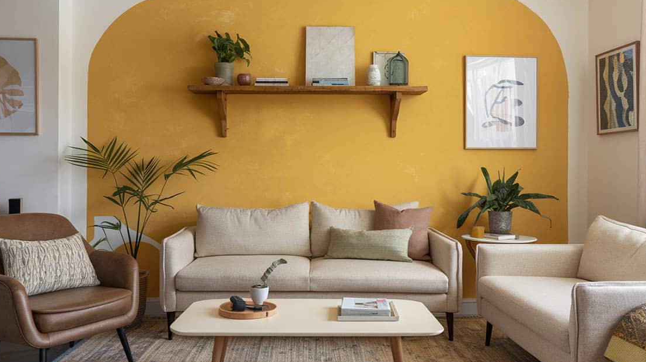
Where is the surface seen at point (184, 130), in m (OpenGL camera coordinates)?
(-1.09, 0.39, -4.14)

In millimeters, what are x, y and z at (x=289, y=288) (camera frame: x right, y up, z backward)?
(-213, -689, -3364)

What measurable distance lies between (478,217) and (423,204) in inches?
19.3

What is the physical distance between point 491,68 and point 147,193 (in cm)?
290

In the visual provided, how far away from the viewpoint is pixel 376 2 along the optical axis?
4.19m

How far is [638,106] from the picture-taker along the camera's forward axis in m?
3.57

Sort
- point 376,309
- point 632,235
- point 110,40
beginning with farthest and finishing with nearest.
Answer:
1. point 110,40
2. point 632,235
3. point 376,309

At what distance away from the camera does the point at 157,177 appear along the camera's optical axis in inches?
162

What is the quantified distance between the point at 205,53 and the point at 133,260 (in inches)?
72.3

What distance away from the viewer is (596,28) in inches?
163

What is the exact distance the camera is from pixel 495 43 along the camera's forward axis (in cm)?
423

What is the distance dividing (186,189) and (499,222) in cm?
239

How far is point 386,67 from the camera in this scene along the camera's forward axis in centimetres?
414

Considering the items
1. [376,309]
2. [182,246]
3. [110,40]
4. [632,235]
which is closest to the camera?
[376,309]

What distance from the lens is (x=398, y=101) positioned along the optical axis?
3967 millimetres

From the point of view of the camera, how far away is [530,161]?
14.0 feet

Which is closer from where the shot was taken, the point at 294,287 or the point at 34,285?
the point at 34,285

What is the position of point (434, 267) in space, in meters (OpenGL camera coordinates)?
(0.74, -0.58, -3.53)

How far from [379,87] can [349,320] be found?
2.03 meters

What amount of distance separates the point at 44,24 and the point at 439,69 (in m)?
3.02

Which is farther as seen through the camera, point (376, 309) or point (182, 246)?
point (182, 246)

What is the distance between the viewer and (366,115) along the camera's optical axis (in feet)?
13.8

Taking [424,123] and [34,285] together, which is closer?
[34,285]
